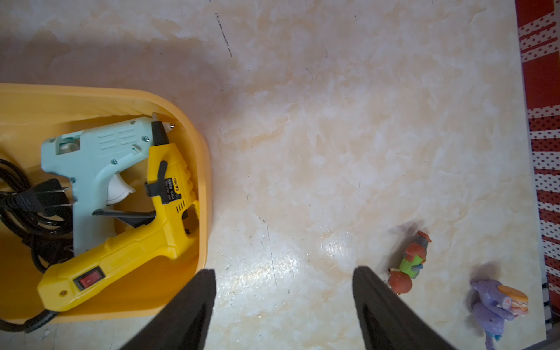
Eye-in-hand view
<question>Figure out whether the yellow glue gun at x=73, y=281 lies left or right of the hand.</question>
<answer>Left.</answer>
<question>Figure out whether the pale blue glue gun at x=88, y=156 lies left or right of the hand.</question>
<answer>Left.</answer>
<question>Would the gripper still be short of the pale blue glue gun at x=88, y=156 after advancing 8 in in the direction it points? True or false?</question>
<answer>False.</answer>
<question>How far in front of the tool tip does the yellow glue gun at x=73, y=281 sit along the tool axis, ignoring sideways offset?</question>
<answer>3.4 cm.</answer>
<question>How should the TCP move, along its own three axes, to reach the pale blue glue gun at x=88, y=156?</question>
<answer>Left 17.7 cm; up 2.1 cm; forward 10.1 cm.</answer>
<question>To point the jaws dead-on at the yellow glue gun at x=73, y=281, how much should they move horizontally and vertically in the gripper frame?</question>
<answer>Left 15.7 cm; down 4.6 cm.</answer>
